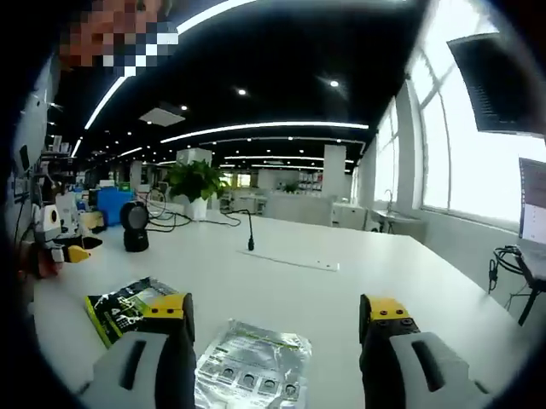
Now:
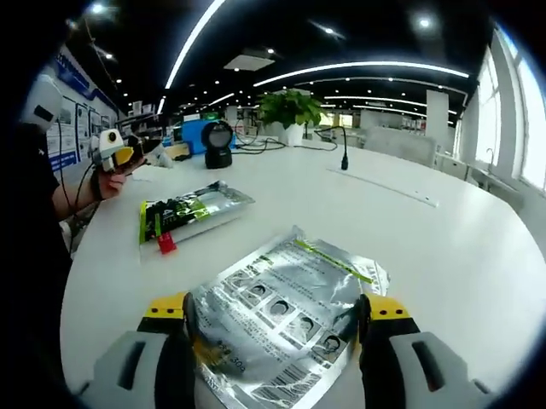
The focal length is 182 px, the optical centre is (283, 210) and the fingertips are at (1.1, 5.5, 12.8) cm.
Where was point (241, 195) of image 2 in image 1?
[174, 292]
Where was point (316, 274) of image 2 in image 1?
[260, 353]
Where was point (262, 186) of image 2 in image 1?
[185, 276]
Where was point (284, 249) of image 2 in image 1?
[230, 339]
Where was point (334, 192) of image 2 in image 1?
[248, 278]
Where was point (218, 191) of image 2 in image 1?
[152, 287]
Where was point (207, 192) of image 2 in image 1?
[142, 288]
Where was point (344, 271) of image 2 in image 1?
[277, 345]
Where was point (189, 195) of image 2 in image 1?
[127, 291]
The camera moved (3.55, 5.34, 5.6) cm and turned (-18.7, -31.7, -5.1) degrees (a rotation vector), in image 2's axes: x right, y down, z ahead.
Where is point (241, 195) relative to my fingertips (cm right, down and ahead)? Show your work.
In image 1: (174, 292)
Lens distortion: too large to triangulate
Depth: about 25.5 cm
Right of the camera: about -6.0 cm
Down from the camera: about -2.2 cm
From the fingertips = (right, down, depth) - fingertips = (-6.0, -2.2, 25.5) - (1.1, 5.5, 12.8) = (-7.1, -7.7, 12.7) cm
If I closed now, would that point be between the fingertips? no
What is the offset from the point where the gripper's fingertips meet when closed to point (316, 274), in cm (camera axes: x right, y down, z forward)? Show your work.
In image 1: (260, 353)
Lens distortion: too large to triangulate
Depth: about 13.6 cm
Right of the camera: about 2.6 cm
Down from the camera: about 5.1 cm
From the fingertips = (right, down, depth) - fingertips = (2.6, 5.1, 13.6) - (1.1, 5.5, 12.8) = (1.5, -0.4, 0.8) cm
If I closed now, would that point be between the fingertips? maybe
